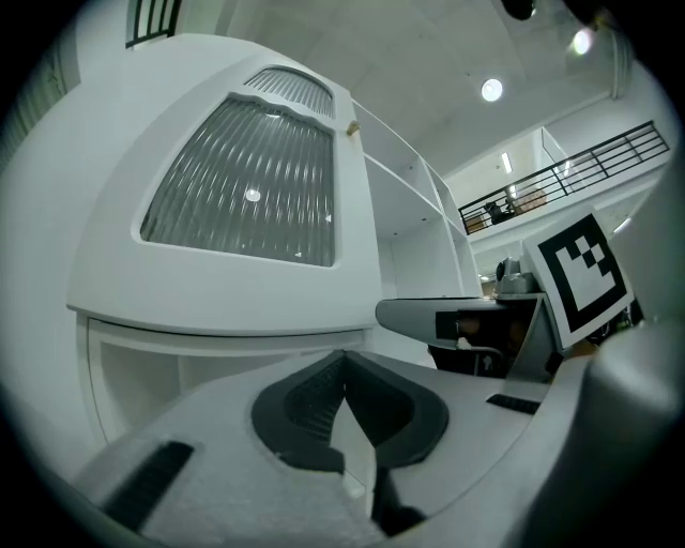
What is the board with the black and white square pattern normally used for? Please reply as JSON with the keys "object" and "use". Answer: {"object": "board with a black and white square marker", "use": "helping cameras work out position and orientation"}
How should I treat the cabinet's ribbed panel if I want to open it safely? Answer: Pull gently by the knob and avoid knocking the panel.
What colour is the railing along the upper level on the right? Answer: Black
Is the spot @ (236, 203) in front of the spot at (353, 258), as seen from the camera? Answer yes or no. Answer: yes
